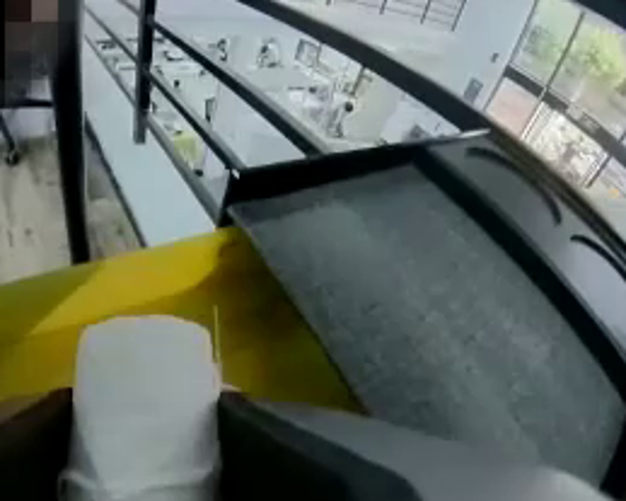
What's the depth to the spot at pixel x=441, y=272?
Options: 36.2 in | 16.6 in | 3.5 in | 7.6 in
7.6 in
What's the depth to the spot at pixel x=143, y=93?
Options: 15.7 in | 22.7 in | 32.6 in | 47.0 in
47.0 in
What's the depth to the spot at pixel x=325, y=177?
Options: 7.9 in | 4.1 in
7.9 in
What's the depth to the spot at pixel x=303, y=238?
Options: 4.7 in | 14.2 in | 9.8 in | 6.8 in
6.8 in
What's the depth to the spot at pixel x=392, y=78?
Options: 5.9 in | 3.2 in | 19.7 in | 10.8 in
19.7 in
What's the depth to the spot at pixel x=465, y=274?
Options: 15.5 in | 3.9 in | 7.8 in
7.8 in
